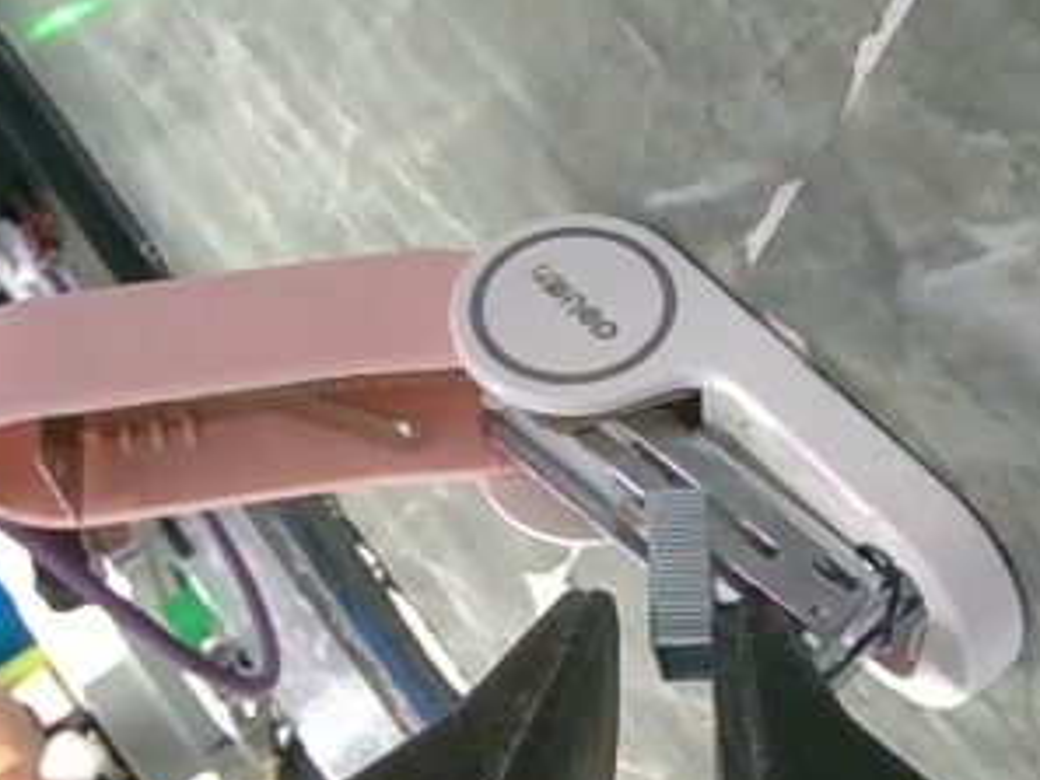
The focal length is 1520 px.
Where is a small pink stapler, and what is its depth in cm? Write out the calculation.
Pixel: (551, 358)
Endpoints: (11, 307), (961, 501)
Apparent size = sqrt((961 - 11)**2 + (501 - 307)**2) = 970 px
Real size ~ 10.1 cm
Distance = focal length * real size / apparent size = 1520 * 10.1 / 970 = 15.8 cm
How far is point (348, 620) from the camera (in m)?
0.437
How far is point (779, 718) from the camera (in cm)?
10.6
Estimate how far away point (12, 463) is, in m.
0.163
